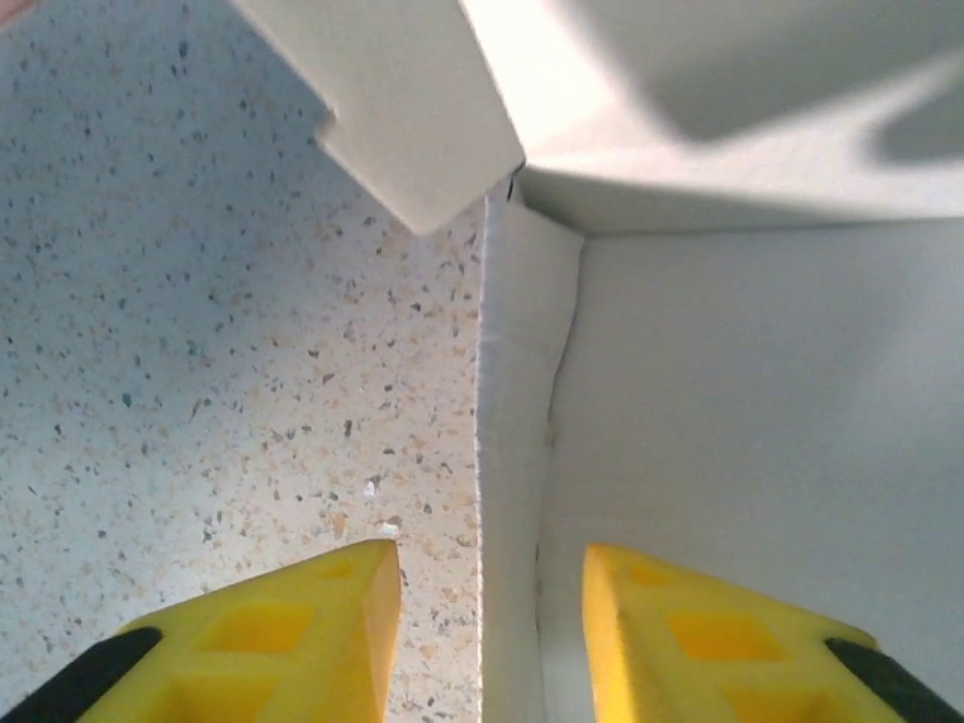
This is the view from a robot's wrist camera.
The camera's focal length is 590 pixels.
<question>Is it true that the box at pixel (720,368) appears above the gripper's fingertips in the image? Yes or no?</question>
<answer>Yes.</answer>
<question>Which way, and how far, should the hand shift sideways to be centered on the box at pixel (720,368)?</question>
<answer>0.049 m to the right to line up with the box at pixel (720,368).</answer>
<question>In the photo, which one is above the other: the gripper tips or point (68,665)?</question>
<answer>In the photo, the gripper tips are above point (68,665).</answer>
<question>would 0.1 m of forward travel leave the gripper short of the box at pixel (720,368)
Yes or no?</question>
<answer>no</answer>
